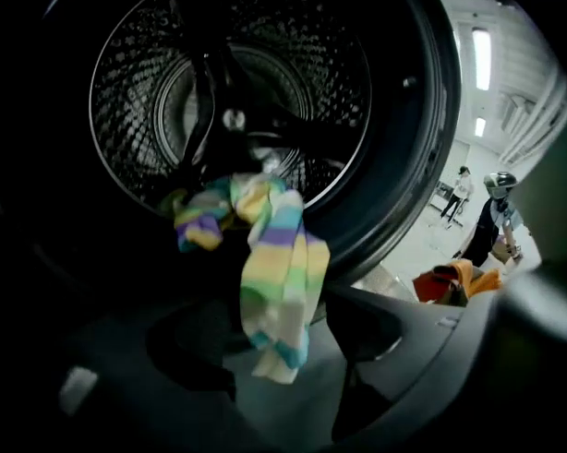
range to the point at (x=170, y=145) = 12.4 in
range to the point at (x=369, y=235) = 5.6 in
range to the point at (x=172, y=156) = 13.1 in
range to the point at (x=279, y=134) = 17.3 in
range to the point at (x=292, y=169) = 20.4 in
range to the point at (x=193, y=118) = 11.9 in
